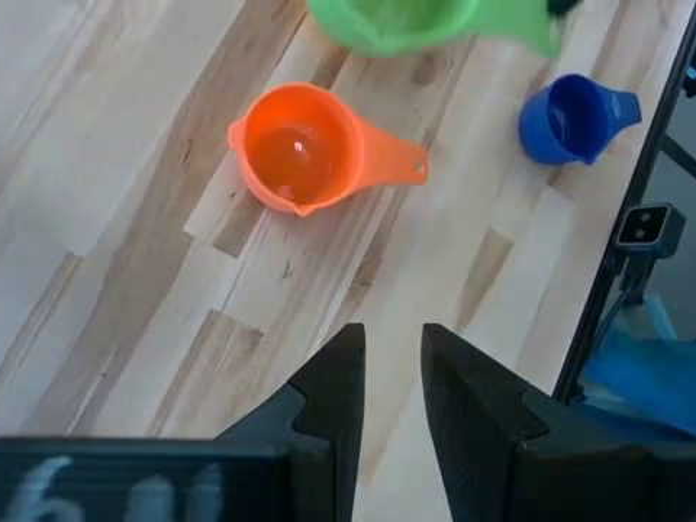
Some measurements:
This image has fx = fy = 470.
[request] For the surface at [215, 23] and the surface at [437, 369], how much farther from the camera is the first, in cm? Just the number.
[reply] 26.7
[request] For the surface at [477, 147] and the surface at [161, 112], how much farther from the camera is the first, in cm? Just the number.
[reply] 8.7
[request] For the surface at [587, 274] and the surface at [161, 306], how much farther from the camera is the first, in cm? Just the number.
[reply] 12.9
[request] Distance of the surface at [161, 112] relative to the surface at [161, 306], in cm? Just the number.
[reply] 14.0
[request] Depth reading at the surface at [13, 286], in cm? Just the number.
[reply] 30.5
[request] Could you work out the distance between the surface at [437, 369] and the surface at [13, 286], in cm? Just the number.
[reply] 31.8
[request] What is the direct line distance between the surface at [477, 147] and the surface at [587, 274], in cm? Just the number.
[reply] 17.2
